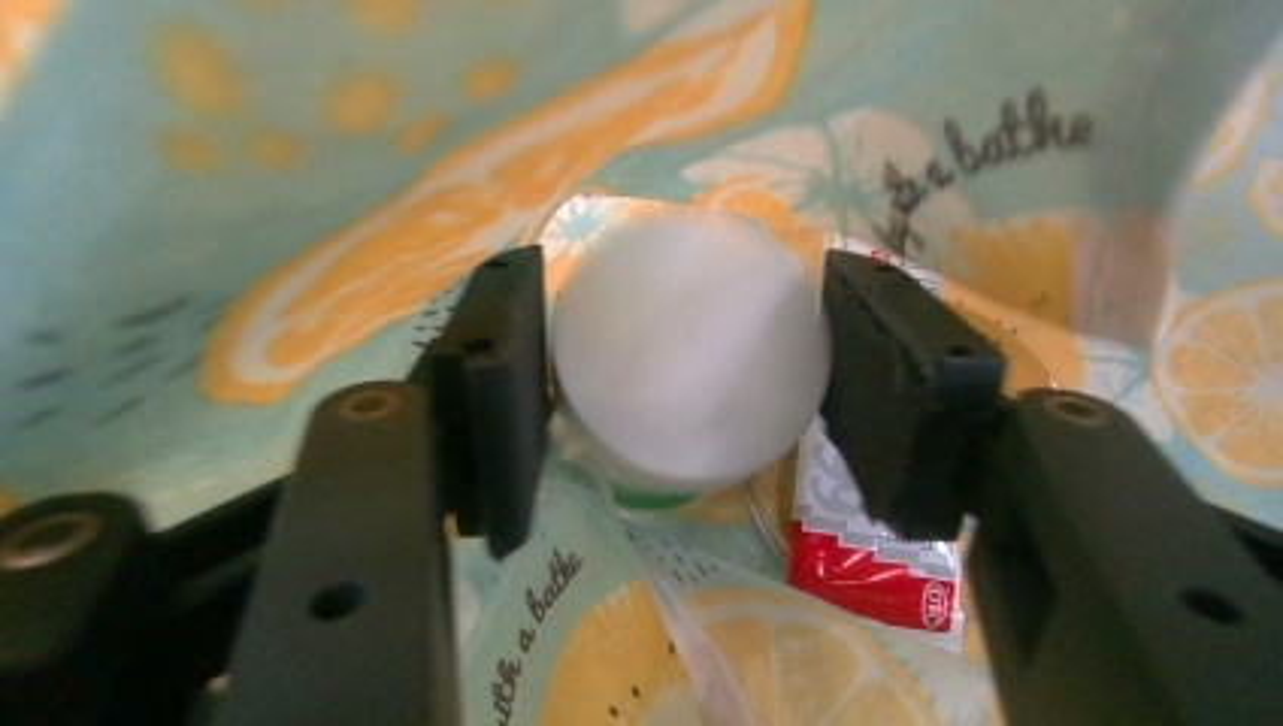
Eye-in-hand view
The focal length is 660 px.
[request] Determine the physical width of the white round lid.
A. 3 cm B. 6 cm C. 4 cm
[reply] C.
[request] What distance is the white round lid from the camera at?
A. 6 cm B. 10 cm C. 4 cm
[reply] B.
